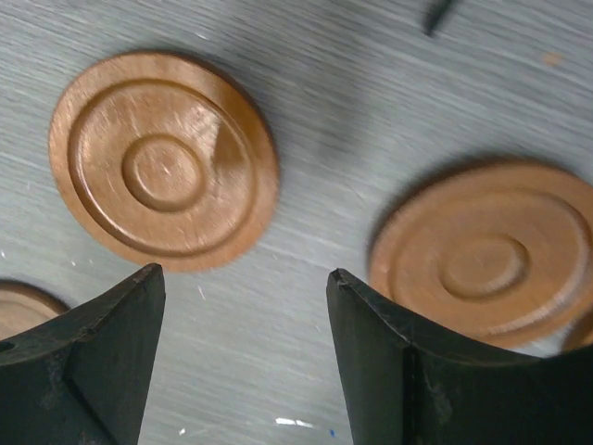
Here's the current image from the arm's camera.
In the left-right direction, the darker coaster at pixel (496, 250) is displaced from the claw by 0.119 m to the right.
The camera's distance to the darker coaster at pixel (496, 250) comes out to 0.190 m.
